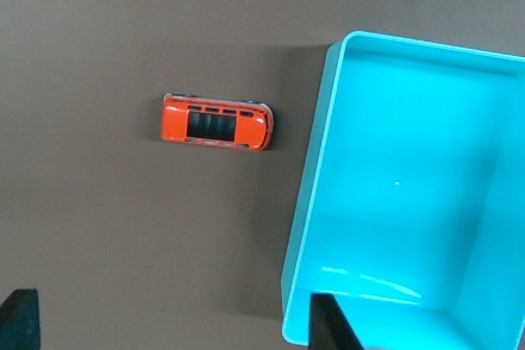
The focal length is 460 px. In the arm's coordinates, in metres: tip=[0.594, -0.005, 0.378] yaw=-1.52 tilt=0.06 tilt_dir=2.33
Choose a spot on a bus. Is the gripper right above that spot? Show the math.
Bus: at (216, 122)
Going straight down, the gripper lands at: (209, 142)
Error right in the picture ≈ 0.007 m
Error up in the picture ≈ 0.022 m
Picture right, in the arm's axes = (cos(yaw), sin(yaw)) = (cos(-1.52), sin(-1.52)) = (0.051, -0.999)
Picture up, in the arm's axes = (-sin(yaw), cos(yaw)) = (0.999, 0.051)
Move = error right × picture right + error up × picture up = 0.007 × (0.051, -0.999) + 0.022 × (0.999, 0.051) = (0.022, -0.006) m
Goal = tip + move = (0.594, -0.005) + (0.022, -0.006) = (0.616, -0.011) m
Length of the move = √(0.022² + (-0.006)²) = 0.023 m
Lined up (within 0.02 m)? 0.023 ≥ 0.02, so no
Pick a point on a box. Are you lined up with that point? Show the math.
Box: at (307, 204)
Going straight down, the gripper lands at: (209, 142)
Error right in the picture ≈ 0.097 m
Error up in the picture ≈ -0.055 m
Picture right, in the arm's axes = (cos(yaw), sin(yaw)) = (cos(-1.52), sin(-1.52)) = (0.051, -0.999)
Picture up, in the arm's axes = (-sin(yaw), cos(yaw)) = (0.999, 0.051)
Move = error right × picture right + error up × picture up = 0.097 × (0.051, -0.999) + (-0.055) × (0.999, 0.051) = (-0.050, -0.100) m
Goal = tip + move = (0.594, -0.005) + (-0.050, -0.100) = (0.544, -0.105) m
Length of the move = √((-0.050)² + (-0.100)²) = 0.112 m
Lined up (within 0.02 m)? 0.112 ≥ 0.02, so no
